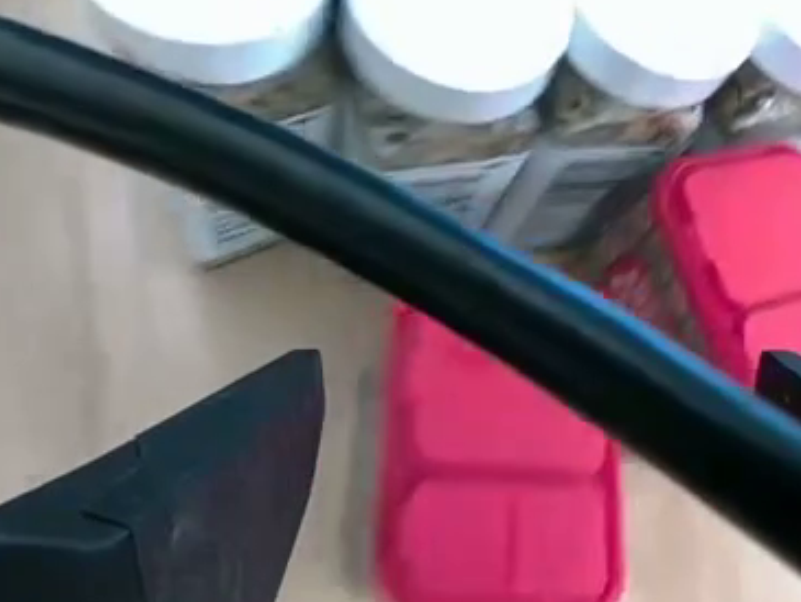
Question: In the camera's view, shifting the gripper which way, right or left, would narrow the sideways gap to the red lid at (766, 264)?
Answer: right

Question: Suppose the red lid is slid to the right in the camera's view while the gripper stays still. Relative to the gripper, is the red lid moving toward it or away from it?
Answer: away from it

